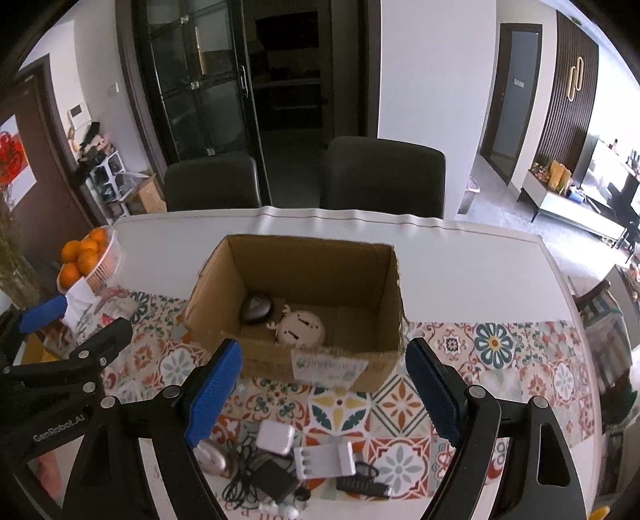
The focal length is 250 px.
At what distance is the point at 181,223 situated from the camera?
0.610 meters

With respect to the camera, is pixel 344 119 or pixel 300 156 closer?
pixel 344 119

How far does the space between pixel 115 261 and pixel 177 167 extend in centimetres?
35.4

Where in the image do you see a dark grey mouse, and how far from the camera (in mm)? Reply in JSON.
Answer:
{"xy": [256, 308], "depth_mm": 384}

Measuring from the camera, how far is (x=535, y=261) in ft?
1.542

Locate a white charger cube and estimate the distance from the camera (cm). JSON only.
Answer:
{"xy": [276, 436], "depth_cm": 26.7}

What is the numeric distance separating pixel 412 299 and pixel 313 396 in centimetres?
24.1

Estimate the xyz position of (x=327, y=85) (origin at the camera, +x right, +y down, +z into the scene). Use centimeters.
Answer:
(2.6, -114.3, 115.7)

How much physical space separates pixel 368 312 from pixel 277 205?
162.9 centimetres

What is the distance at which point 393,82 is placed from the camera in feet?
2.977

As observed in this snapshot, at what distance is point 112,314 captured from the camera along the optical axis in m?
0.370

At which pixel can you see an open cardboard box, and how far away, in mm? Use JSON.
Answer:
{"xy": [224, 288], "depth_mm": 334}

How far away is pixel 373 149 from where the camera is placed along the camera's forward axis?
65.4cm

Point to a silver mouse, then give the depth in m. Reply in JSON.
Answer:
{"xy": [211, 457], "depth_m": 0.241}

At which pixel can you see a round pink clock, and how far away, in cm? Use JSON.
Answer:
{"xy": [301, 329], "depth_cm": 35.4}

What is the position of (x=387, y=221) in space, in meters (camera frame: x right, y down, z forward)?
(0.151, -0.128, 0.565)

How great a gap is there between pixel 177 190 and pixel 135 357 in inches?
21.61

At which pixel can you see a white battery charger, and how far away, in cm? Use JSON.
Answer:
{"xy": [325, 460], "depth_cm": 25.4}

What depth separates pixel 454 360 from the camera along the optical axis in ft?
1.140

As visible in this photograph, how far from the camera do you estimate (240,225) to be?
0.583m

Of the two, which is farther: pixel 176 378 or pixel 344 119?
pixel 344 119

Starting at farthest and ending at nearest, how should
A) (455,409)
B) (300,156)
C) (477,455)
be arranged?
(300,156) > (455,409) > (477,455)

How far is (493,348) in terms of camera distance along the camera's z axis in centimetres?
35.0
